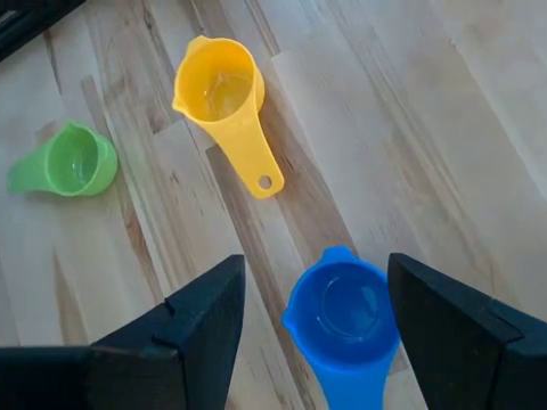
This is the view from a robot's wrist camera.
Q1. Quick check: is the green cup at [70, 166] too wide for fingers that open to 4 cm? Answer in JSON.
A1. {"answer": true}

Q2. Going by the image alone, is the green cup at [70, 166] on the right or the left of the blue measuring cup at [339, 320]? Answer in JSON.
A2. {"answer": "left"}

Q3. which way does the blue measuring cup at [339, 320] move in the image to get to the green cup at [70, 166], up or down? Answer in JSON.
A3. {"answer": "up"}

